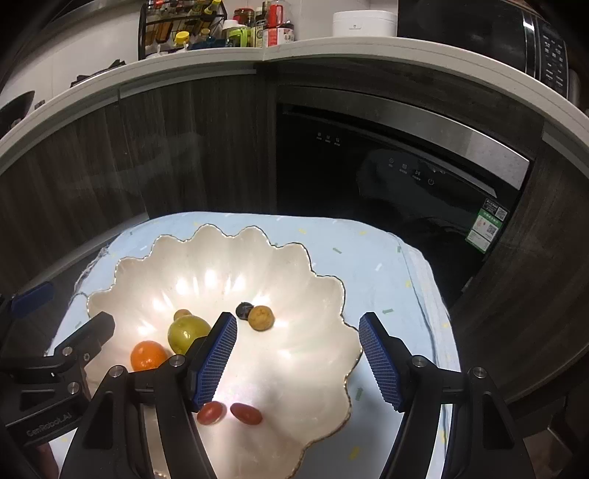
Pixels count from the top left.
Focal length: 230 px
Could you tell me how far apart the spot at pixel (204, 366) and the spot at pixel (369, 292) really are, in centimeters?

about 24.4 centimeters

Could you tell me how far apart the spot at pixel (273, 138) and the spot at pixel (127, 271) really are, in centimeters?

about 53.2 centimeters

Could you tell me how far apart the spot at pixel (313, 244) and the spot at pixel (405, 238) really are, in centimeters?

about 19.8 centimeters

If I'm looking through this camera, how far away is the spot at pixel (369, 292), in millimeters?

about 280 millimeters

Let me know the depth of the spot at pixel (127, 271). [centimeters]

about 21.8 centimeters

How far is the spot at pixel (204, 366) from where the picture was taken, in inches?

about 2.8 inches

